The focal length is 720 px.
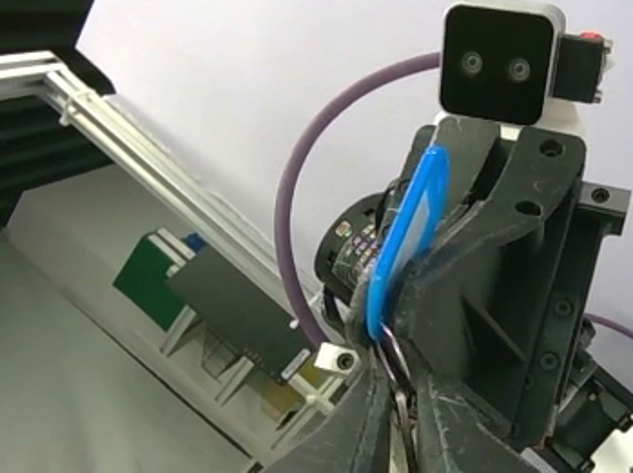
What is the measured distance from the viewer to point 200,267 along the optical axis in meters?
0.972

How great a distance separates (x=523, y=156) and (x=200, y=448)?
11.002 ft

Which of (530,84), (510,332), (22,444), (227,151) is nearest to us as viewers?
(510,332)

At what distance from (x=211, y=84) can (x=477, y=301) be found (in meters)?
0.606

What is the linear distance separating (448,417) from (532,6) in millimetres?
201

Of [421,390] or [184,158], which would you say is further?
[184,158]

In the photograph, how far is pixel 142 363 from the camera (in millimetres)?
3586

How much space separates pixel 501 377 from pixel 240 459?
338.6cm

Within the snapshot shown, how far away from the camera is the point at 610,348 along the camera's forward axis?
0.670 meters

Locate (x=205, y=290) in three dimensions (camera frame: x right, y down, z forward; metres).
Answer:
(-0.142, 0.073, 0.959)

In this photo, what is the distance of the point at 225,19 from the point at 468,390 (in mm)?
601

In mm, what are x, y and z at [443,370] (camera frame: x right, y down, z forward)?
(32, 34, 177)

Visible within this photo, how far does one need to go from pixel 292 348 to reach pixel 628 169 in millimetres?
498

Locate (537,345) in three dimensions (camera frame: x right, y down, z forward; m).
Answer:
(0.068, 0.033, 0.212)

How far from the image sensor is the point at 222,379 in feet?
11.263

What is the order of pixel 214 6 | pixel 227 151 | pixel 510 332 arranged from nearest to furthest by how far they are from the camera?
pixel 510 332, pixel 214 6, pixel 227 151

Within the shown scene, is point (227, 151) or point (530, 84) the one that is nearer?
point (530, 84)

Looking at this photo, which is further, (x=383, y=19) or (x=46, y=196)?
(x=46, y=196)

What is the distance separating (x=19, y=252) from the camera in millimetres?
3834

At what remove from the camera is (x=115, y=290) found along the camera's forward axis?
3.610m

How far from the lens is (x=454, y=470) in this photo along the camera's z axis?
0.284ft

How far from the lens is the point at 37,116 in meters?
3.599

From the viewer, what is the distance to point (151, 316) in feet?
11.781
